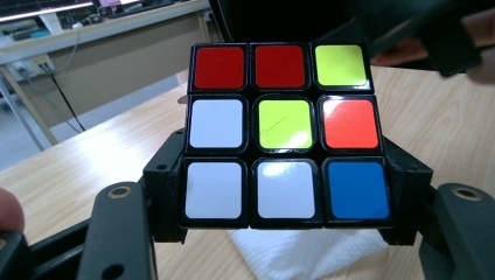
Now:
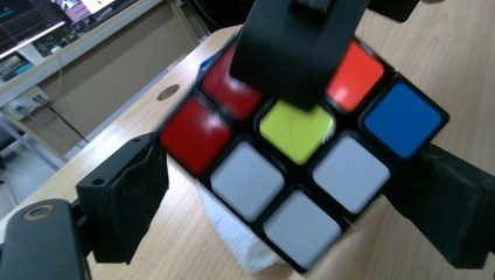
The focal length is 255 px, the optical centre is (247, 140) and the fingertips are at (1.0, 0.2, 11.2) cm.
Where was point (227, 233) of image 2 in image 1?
[246, 242]
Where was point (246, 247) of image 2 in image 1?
[269, 258]
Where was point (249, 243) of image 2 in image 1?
[273, 254]
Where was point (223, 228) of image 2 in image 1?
[244, 237]
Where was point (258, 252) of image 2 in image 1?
[280, 265]
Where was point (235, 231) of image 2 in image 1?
[256, 241]
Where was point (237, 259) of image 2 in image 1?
[254, 269]
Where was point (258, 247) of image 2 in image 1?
[281, 261]
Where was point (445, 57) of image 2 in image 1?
[454, 138]
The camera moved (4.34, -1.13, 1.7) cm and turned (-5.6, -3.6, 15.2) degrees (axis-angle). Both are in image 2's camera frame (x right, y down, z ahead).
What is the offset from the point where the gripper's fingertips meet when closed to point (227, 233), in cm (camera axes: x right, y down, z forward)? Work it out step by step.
Same point in image 1: (246, 242)
Lens distortion: small
With the camera's turn undone = (246, 242) rotated by (5.6, 3.6, -15.2) degrees = (284, 210)
Parallax in x = 284 − 227 = 57 px
Pixels from centre = 284 − 247 = 37 px
Depth = (focal length × move right − pixels from centre × move ahead) ÷ parallax = (255 × 4.34 − 37 × 1.7) ÷ 57 = (1106.7 − 62.9) ÷ 57 = 1043.8 ÷ 57 = 18.3 cm
Right of the camera = (x − centre x) × depth ÷ focal length = (227 − 247) × 18.3 ÷ 255 = -1.4 cm
Down from the camera = (y − centre y) × depth ÷ focal length = (233 − 140) × 18.3 ÷ 255 = 6.7 cm
From the fingertips = (right, down, depth) − fingertips = (-1.4, 6.7, 18.3) − (1.0, 0.2, 11.2) = (-2.4, 6.5, 7.1) cm
Would closing now pinch that exact spot? no
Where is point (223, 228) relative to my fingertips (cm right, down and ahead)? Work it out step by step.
Same point in image 1: (244, 237)
Lens distortion: small
With the camera's turn undone = (244, 237) rotated by (5.6, 3.6, -15.2) degrees = (281, 205)
Parallax in x = 281 − 223 = 58 px
Pixels from centre = 281 − 247 = 34 px
Depth = (focal length × move right − pixels from centre × move ahead) ÷ parallax = (255 × 4.34 − 34 × 1.7) ÷ 58 = (1106.7 − 57.8) ÷ 58 = 1048.9 ÷ 58 = 18.1 cm
Right of the camera = (x − centre x) × depth ÷ focal length = (223 − 247) × 18.1 ÷ 255 = -1.7 cm
Down from the camera = (y − centre y) × depth ÷ focal length = (228 − 140) × 18.1 ÷ 255 = 6.2 cm
From the fingertips = (right, down, depth) − fingertips = (-1.7, 6.2, 18.1) − (1.0, 0.2, 11.2) = (-2.7, 6.0, 6.9) cm
Would closing now pinch that exact spot? no
